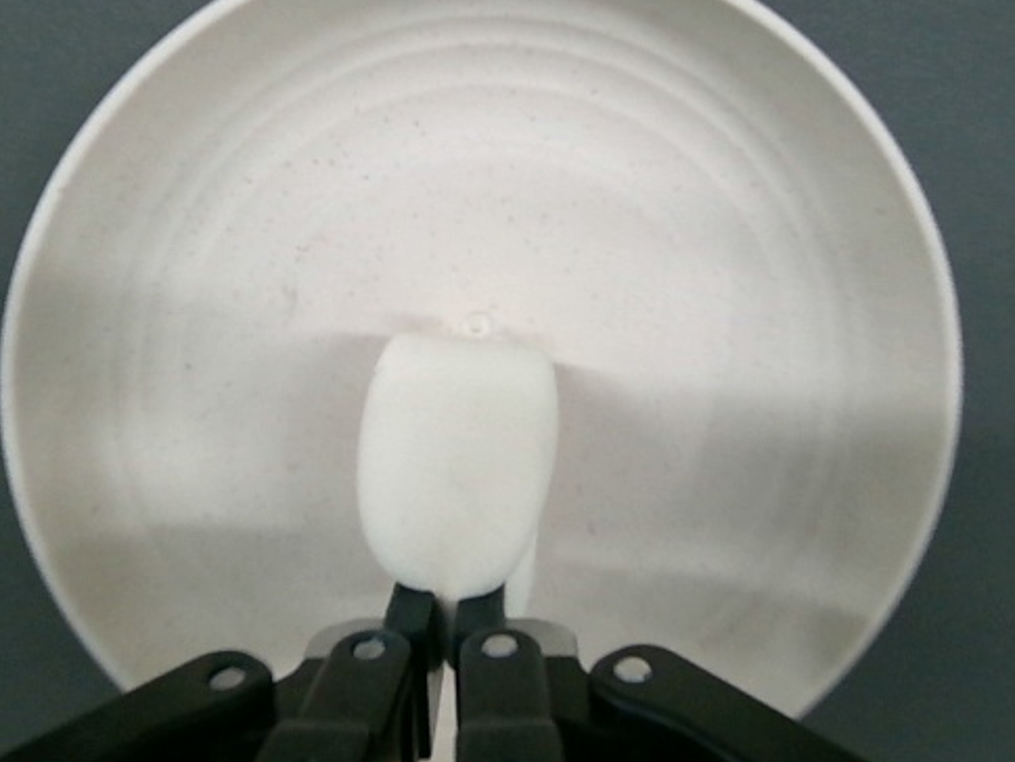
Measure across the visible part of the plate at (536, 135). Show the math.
Real size ≈ 19.4 cm
Opposite edges: (12, 291), (957, 330)
Size in the image = √((957 − 12)² + (330 − 291)²) = 946 px
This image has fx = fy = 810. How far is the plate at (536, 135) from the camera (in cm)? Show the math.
Distance = focal length × real size ÷ size in the image = 810 × 19.4 ÷ 946 = 16.6 cm
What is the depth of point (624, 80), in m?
0.173
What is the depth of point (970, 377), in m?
0.202
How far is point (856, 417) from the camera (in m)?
0.184
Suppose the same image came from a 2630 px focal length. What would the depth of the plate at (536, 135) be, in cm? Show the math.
Distance = focal length × real size ÷ size in the image = 2630 × 19.4 ÷ 946 = 53.9 cm
